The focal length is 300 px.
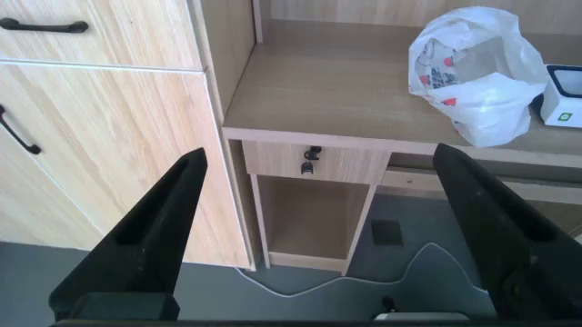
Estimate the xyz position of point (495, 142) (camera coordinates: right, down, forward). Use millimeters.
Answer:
(320, -44, 462)

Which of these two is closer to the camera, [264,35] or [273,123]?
[273,123]

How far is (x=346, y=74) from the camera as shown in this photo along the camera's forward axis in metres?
0.60

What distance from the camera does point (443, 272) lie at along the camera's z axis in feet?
3.09

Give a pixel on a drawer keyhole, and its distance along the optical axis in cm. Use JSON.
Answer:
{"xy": [316, 149], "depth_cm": 51.9}

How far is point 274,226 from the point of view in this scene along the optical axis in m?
0.92

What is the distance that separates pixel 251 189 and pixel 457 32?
0.55 metres

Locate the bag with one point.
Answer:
[473,74]

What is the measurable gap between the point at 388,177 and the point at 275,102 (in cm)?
25.5

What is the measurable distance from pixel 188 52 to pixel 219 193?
30.9 cm

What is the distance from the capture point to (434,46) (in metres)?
0.59

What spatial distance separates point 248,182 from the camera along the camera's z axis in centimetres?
68.2

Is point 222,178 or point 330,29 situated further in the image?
point 330,29

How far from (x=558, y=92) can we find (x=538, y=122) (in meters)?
0.05

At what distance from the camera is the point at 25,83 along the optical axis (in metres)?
0.47

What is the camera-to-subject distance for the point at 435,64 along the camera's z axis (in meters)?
0.60

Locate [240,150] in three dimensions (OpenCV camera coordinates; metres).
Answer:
(-0.094, -0.039, 0.590)

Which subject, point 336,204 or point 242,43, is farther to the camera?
point 336,204

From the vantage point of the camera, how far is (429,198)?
3.627 ft
